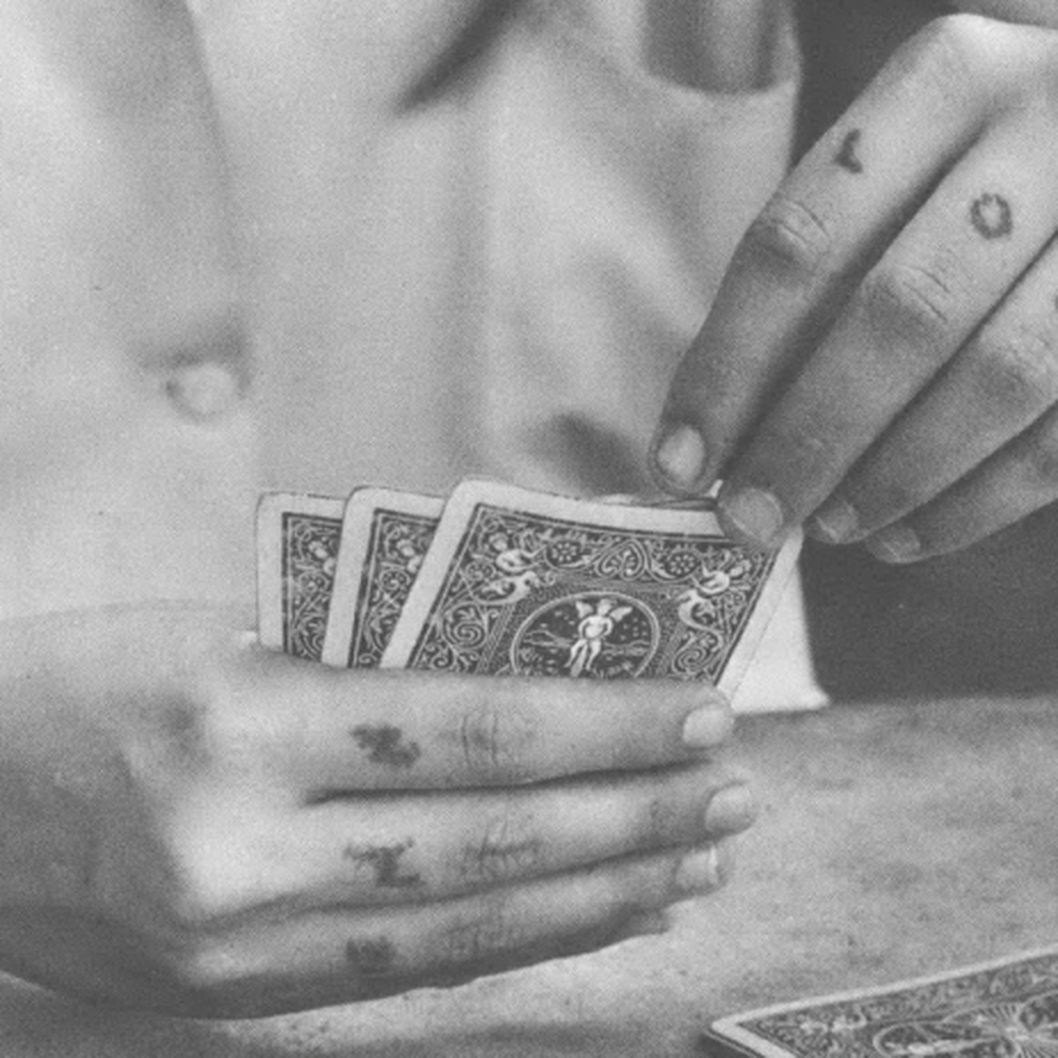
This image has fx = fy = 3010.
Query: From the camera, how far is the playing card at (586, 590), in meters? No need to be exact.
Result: 0.52 m.
